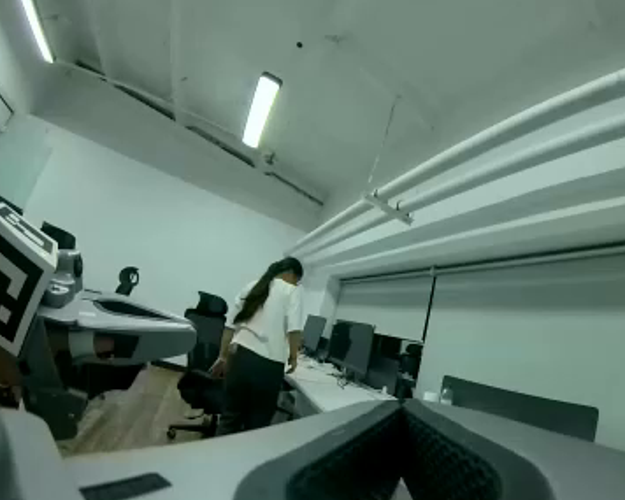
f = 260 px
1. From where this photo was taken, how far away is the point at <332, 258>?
11.3 feet
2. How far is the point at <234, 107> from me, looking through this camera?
11.3 feet
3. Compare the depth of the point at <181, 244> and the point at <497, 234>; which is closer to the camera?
the point at <497, 234>
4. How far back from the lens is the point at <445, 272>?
6.0 feet
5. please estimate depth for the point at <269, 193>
14.8 feet
